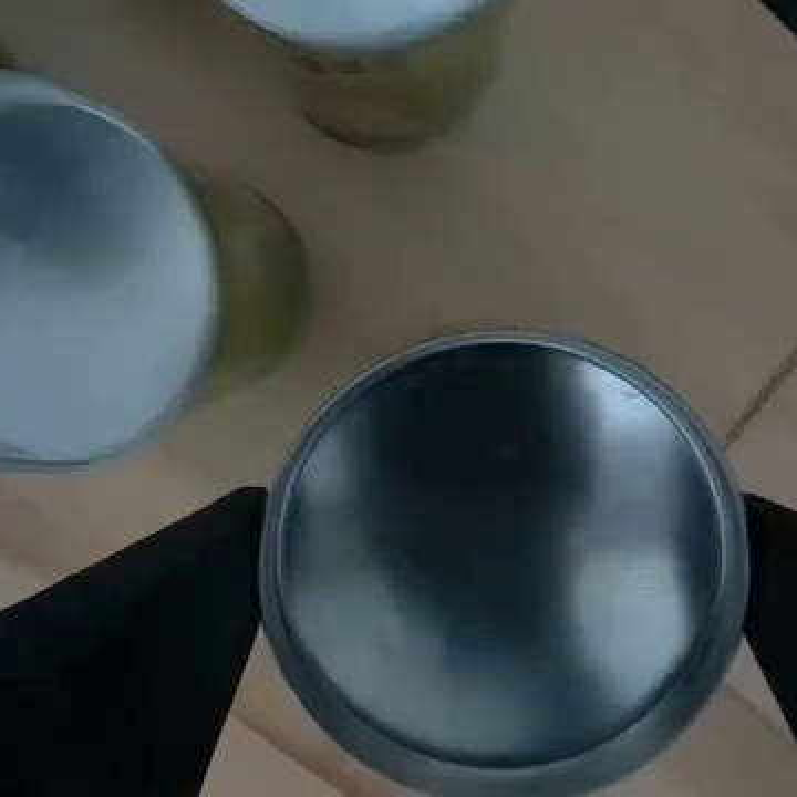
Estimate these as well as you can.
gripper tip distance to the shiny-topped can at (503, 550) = 1.8 centimetres
